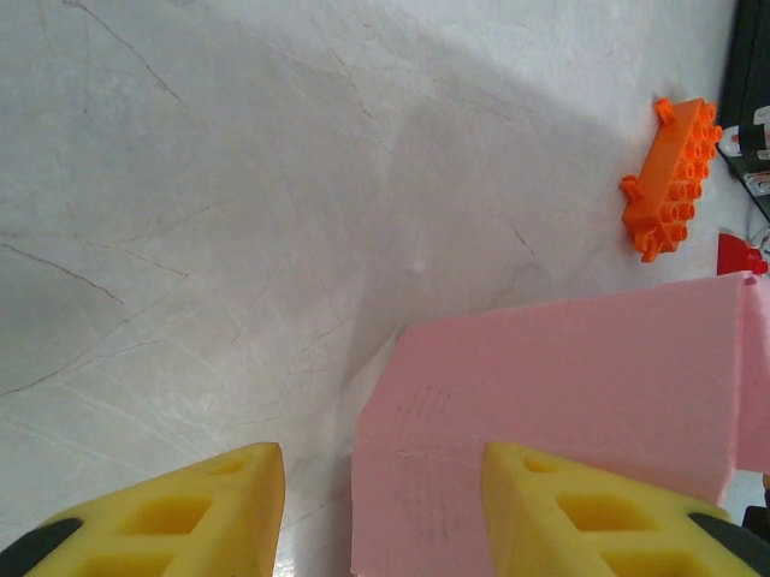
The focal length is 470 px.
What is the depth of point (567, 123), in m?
0.230
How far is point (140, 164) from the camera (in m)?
0.119
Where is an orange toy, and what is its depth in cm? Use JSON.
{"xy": [670, 179], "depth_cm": 25.9}
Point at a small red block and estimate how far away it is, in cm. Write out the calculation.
Location: (736, 255)
Endpoints: (717, 253), (762, 253)
Apparent size = 762 − 717 = 45 px
Physical size ≈ 3.4 cm
Depth = focal length × physical size ÷ apparent size = 470 × 3.4 ÷ 45 = 35.5 cm
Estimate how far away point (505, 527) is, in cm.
7.7
